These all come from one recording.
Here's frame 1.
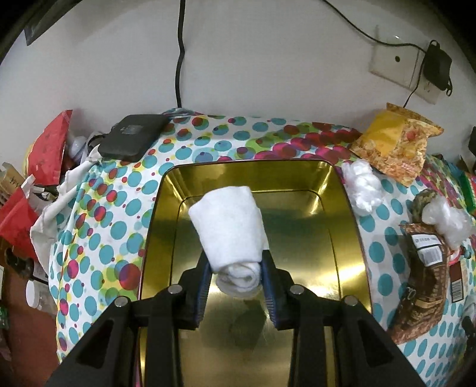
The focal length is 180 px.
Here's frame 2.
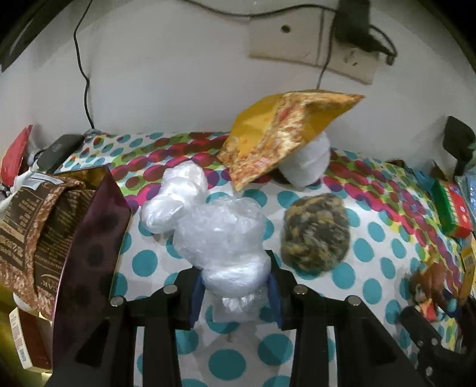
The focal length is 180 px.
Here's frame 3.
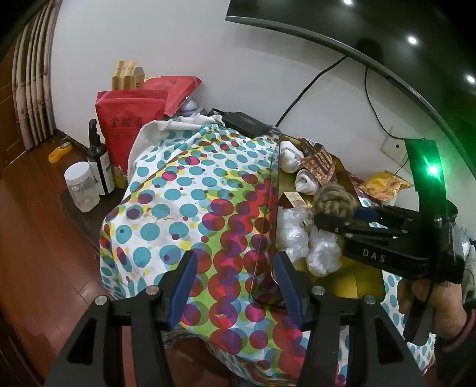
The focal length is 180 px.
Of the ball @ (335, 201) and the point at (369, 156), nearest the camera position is the ball @ (335, 201).
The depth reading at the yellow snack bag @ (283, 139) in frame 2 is 12 centimetres.
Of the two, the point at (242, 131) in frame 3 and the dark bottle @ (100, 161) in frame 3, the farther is the point at (242, 131) in frame 3.
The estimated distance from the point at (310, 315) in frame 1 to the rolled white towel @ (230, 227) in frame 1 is 7 centimetres.
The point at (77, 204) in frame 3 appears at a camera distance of 33 centimetres.
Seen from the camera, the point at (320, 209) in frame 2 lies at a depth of 11 centimetres.
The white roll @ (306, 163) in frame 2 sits 16 centimetres from the camera.
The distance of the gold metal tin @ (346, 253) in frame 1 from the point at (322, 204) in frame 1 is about 7 centimetres.
